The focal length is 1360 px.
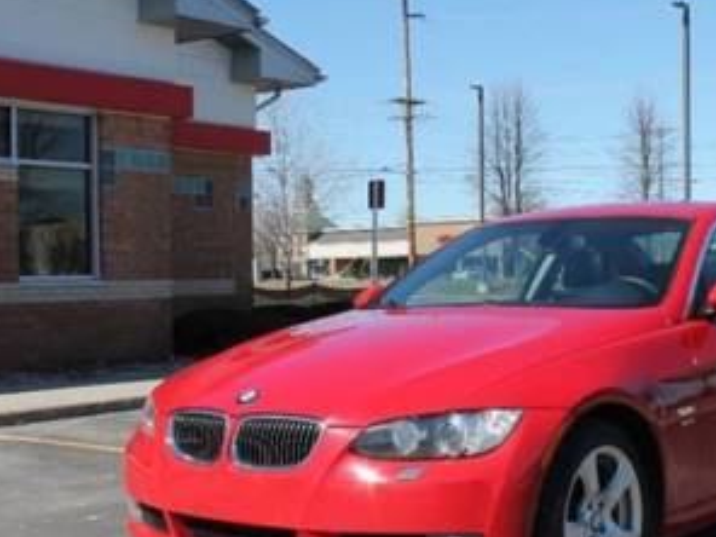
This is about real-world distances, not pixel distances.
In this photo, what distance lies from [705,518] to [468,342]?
130 cm

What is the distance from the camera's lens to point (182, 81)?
1984 cm

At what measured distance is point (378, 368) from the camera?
488cm

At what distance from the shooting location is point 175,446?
5.11 m

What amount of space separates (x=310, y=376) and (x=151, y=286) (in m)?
11.3

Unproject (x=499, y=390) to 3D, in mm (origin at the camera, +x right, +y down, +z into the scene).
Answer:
(482, 417, 4629)

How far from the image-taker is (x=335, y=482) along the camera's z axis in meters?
4.53

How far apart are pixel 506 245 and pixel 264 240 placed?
57.5 m

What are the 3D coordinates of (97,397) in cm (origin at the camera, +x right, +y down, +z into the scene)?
(-230, 115, 1241)

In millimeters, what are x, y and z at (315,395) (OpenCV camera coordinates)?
(-145, 441, 4774)

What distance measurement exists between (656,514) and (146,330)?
11.4 metres

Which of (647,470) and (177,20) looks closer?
(647,470)

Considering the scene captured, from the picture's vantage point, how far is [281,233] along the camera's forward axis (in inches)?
2163

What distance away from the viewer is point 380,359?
4.99 meters

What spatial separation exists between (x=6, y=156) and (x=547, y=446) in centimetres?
1103

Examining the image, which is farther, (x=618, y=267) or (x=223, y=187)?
(x=223, y=187)

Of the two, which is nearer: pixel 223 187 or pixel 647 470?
pixel 647 470

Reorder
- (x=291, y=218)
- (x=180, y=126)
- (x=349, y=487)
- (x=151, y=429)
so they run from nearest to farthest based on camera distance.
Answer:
(x=349, y=487)
(x=151, y=429)
(x=180, y=126)
(x=291, y=218)

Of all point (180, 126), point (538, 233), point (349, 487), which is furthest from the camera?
point (180, 126)

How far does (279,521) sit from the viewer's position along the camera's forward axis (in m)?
4.60

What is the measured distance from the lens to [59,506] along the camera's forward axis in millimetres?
7596

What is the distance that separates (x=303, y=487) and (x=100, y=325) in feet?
36.7

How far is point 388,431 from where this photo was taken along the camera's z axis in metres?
4.55
